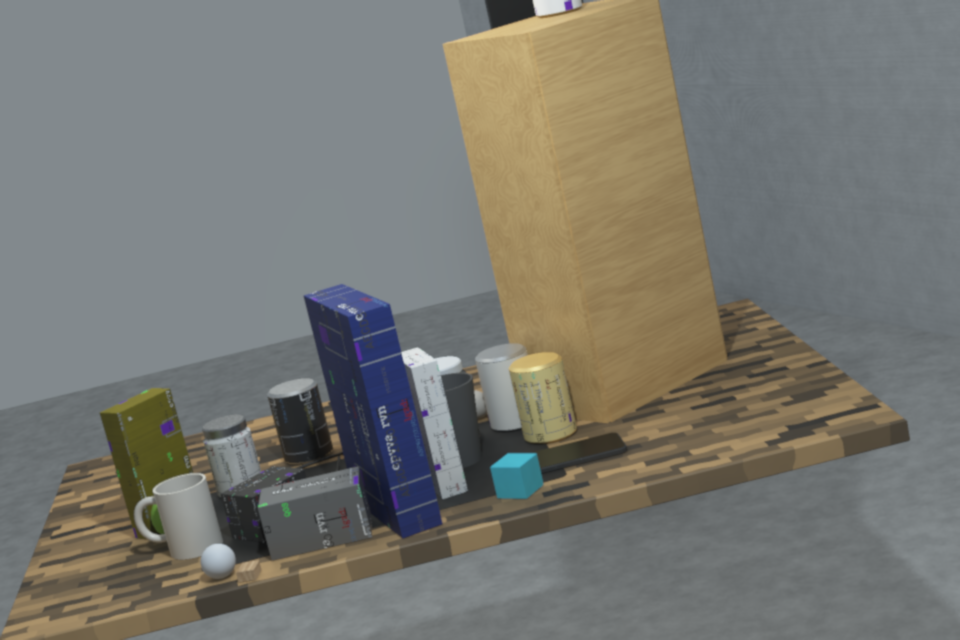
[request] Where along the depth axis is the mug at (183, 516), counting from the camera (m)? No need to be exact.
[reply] 2.2 meters
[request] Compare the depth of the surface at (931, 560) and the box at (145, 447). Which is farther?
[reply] the surface at (931, 560)
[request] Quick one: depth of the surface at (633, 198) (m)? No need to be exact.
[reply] 2.3 meters
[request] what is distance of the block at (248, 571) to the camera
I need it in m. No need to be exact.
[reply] 2.1 meters
